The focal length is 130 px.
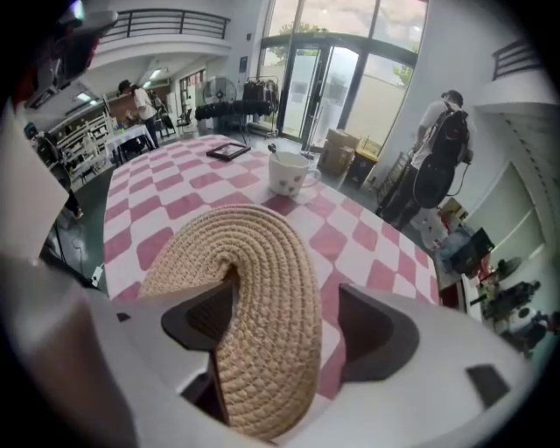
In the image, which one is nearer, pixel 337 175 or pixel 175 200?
pixel 175 200

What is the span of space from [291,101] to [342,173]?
7.304 feet

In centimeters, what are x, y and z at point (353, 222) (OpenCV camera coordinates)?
(17.4, 0.4, 30.7)

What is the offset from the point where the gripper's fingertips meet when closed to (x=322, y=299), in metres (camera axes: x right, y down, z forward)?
(0.064, 0.065, 0.069)

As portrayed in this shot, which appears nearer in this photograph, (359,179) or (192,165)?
(192,165)

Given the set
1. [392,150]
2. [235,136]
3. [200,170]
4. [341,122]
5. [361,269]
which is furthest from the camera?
[235,136]

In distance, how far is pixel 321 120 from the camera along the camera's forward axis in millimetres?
2474

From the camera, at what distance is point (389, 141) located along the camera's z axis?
1.790 meters

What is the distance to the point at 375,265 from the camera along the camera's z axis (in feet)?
0.750

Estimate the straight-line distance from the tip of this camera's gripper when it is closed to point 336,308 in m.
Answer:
0.129

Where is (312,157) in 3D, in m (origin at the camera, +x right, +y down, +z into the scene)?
(0.527, -1.165, 2.261)

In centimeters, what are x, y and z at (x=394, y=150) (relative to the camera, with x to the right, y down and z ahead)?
(202.4, -130.8, 182.2)

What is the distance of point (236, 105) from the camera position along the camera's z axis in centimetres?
185.7

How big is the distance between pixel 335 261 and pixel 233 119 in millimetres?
4402

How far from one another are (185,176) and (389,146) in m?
2.971

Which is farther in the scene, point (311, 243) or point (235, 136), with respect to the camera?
point (235, 136)

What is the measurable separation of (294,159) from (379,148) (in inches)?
114.40

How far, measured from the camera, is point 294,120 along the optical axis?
282.8cm

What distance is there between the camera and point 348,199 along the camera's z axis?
37.8cm

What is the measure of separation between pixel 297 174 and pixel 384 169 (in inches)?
111.48

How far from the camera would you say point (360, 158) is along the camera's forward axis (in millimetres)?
1870

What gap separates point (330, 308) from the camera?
167mm

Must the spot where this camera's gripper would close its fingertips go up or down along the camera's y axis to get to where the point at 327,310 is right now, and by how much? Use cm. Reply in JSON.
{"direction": "down", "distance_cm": 7.7}

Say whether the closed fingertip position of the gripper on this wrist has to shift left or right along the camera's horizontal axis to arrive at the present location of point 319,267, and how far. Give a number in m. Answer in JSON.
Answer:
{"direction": "right", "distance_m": 0.067}

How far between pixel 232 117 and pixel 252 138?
1120 mm

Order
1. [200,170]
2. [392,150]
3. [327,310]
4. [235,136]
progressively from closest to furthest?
[327,310] → [200,170] → [392,150] → [235,136]

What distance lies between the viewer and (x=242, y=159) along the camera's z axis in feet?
1.423
